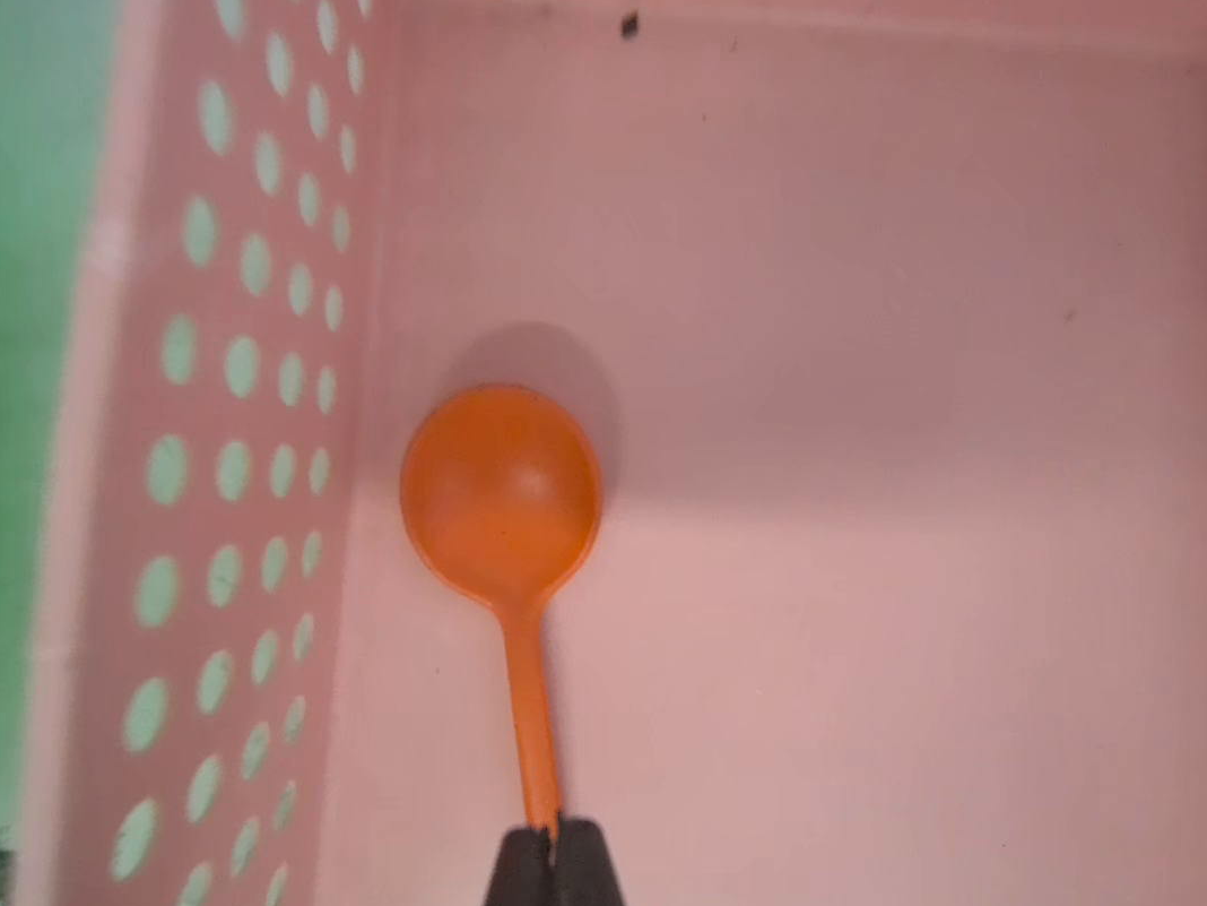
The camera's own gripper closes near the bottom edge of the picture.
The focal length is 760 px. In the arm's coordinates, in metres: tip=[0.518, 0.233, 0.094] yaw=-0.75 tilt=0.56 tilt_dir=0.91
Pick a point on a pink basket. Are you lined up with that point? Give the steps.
Pink basket: at (1058, 259)
Where the gripper would land: (552, 722)
Error right in the image: about 0.111 m
Error up in the image: about 0.091 m
Image right, in the arm's axes = (cos(yaw), sin(yaw)) = (cos(-0.75), sin(-0.75)) = (0.732, -0.682)
Image up, in the arm's axes = (-sin(yaw), cos(yaw)) = (0.682, 0.732)
Move = error right * image right + error up * image up = 0.111 * (0.732, -0.682) + 0.091 * (0.682, 0.732) = (0.143, -0.009) m
Goal = tip + move = (0.518, 0.233) + (0.143, -0.009) = (0.661, 0.224) m
Length of the move = sqrt(0.143^2 + (-0.009)^2) = 0.143 m
Lined up (within 0.02 m)? 0.143 >= 0.02, so no
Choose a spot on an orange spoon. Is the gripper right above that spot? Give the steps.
Orange spoon: at (501, 481)
Where the gripper would land: (552, 722)
Error right in the image: about -0.009 m
Error up in the image: about 0.046 m
Image right, in the arm's axes = (cos(yaw), sin(yaw)) = (cos(-0.75), sin(-0.75)) = (0.732, -0.682)
Image up, in the arm's axes = (-sin(yaw), cos(yaw)) = (0.682, 0.732)
Move = error right * image right + error up * image up = -0.009 * (0.732, -0.682) + 0.046 * (0.682, 0.732) = (0.025, 0.040) m
Goal = tip + move = (0.518, 0.233) + (0.025, 0.040) = (0.543, 0.273) m
Length of the move = sqrt(0.025^2 + 0.040^2) = 0.047 m
Lined up (within 0.02 m)? 0.047 >= 0.02, so no
